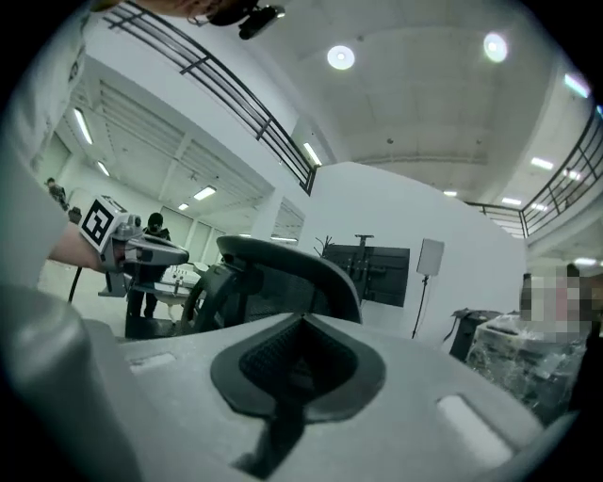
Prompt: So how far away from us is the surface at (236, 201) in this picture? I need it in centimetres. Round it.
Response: 349 centimetres

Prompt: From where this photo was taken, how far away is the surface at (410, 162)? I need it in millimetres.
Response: 4250 millimetres

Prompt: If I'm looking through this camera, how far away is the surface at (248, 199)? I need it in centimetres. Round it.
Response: 325 centimetres

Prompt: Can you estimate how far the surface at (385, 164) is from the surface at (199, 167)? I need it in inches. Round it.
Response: 241 inches

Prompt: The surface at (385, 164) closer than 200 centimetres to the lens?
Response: No

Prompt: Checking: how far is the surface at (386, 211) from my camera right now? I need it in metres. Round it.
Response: 2.01 metres

